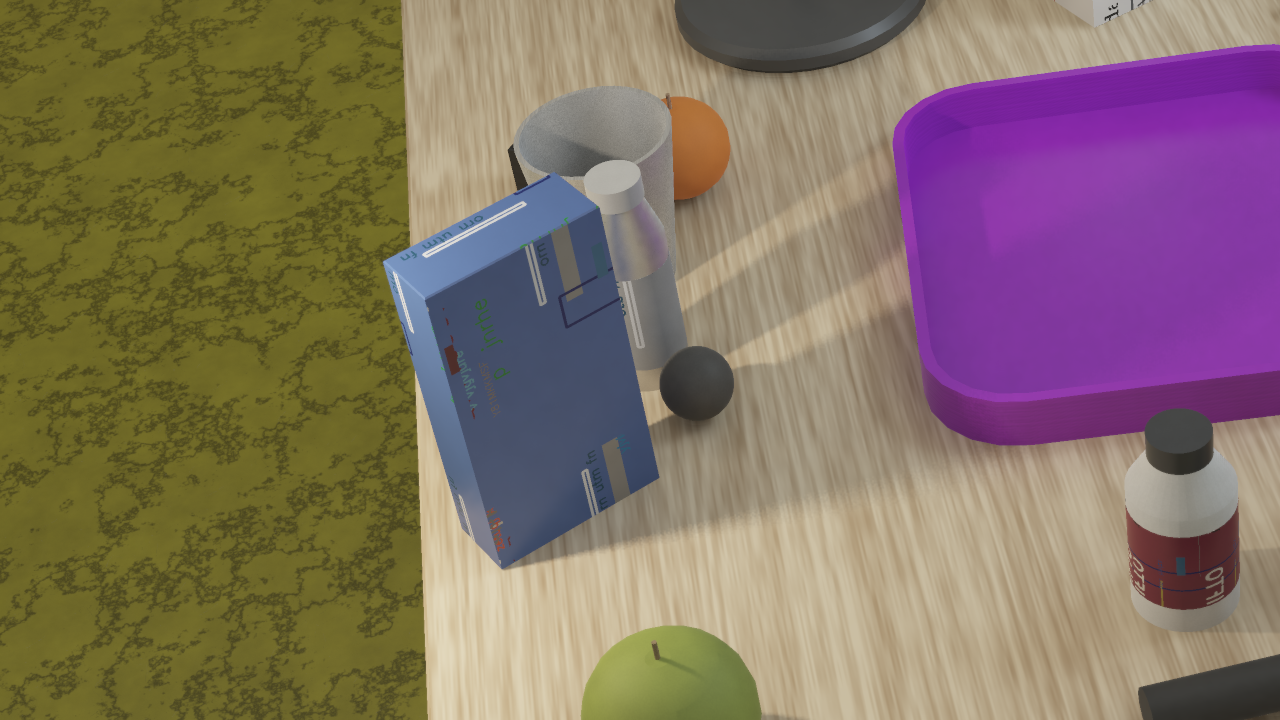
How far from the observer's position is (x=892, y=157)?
4.862 feet

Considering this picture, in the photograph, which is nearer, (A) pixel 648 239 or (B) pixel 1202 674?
(B) pixel 1202 674

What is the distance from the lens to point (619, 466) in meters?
1.28

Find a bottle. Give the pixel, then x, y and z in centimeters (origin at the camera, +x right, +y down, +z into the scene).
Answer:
(1182,525), at (24.3, 7.4, 111.5)

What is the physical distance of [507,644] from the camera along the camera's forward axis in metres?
1.23

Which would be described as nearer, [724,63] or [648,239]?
[648,239]

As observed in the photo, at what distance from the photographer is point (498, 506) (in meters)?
1.24

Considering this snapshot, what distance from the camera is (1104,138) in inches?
57.32

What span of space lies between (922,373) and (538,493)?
0.21 m

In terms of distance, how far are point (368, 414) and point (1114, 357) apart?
1332mm

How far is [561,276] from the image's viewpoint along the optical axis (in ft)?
3.92

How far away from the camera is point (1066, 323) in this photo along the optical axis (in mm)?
1336

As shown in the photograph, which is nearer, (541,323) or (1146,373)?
(541,323)

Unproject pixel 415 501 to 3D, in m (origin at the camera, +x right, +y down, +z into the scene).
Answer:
(-0.218, 0.137, 2.417)

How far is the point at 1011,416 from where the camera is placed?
1.26m

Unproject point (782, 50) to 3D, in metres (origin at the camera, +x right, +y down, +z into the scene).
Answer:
(0.089, -0.194, 1.558)

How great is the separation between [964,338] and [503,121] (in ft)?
1.25

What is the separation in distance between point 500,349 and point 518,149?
21.2 centimetres
